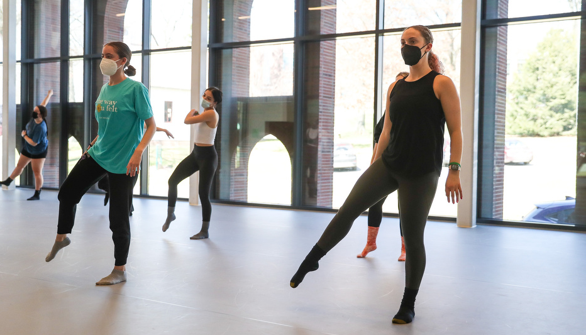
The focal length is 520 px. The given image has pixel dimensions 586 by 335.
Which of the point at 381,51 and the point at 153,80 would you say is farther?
the point at 153,80

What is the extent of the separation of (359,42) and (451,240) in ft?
10.5

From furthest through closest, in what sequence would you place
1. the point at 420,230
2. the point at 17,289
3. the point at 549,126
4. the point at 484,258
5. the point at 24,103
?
the point at 24,103 > the point at 549,126 > the point at 484,258 > the point at 17,289 > the point at 420,230

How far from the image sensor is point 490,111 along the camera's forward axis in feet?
20.5

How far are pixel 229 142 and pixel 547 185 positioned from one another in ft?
14.4

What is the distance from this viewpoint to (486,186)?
6282mm

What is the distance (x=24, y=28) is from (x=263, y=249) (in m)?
8.15

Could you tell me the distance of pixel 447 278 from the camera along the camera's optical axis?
3.44m

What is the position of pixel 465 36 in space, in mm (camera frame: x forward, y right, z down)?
(6004, 1980, -1508)

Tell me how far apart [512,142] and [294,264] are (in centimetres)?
368

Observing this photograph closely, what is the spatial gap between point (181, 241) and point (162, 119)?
175 inches

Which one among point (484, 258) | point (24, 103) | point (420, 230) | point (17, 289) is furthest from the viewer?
point (24, 103)

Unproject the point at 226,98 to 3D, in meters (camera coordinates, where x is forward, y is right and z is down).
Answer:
(8.01, -1.03, -1.06)

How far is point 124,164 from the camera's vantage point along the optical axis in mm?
3006

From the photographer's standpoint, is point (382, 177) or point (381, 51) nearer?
point (382, 177)

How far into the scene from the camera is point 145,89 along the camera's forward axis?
3.10m

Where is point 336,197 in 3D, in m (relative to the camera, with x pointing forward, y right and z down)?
(7.22, 0.60, 0.42)

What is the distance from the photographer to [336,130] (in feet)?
23.7

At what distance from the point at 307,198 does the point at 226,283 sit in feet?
13.9

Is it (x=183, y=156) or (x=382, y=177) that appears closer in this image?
(x=382, y=177)

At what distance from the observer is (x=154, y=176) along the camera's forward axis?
864 cm

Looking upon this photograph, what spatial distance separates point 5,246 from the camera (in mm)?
4170

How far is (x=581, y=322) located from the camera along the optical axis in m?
2.57
